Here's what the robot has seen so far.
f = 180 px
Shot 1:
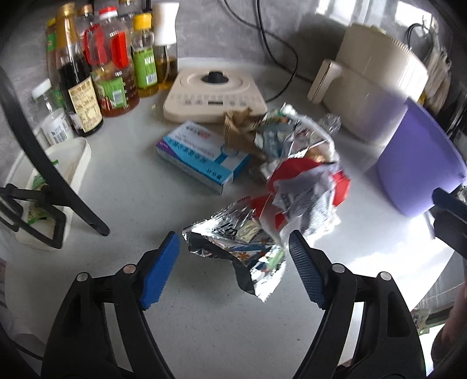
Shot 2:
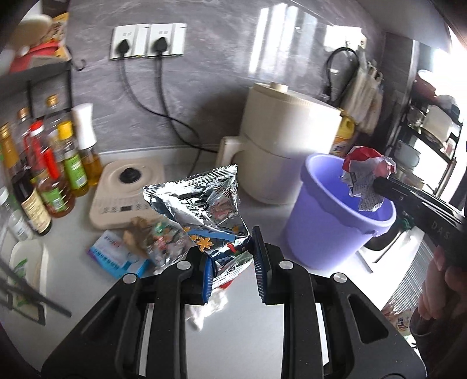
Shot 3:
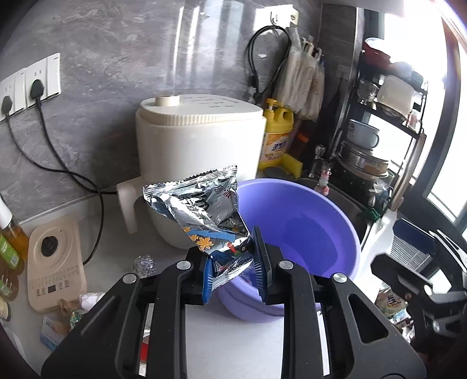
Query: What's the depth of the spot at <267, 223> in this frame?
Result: About 0.301 metres
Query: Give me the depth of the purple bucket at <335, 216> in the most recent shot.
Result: About 0.228 metres
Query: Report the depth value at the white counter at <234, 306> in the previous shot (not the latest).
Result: About 0.231 metres
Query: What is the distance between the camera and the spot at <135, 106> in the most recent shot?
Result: About 0.316 metres
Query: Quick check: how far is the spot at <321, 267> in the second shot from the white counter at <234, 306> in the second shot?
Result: About 0.178 metres
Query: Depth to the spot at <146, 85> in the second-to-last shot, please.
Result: About 0.347 metres
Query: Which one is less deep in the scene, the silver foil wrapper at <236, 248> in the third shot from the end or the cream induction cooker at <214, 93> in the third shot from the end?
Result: The silver foil wrapper
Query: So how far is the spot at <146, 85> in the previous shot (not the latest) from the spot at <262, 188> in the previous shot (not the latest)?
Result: About 0.375 metres
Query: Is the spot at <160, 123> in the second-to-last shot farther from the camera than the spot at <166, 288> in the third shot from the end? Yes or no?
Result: Yes
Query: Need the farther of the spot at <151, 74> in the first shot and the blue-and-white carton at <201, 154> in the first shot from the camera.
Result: The spot at <151, 74> in the first shot
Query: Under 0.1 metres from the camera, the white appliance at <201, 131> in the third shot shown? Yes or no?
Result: No
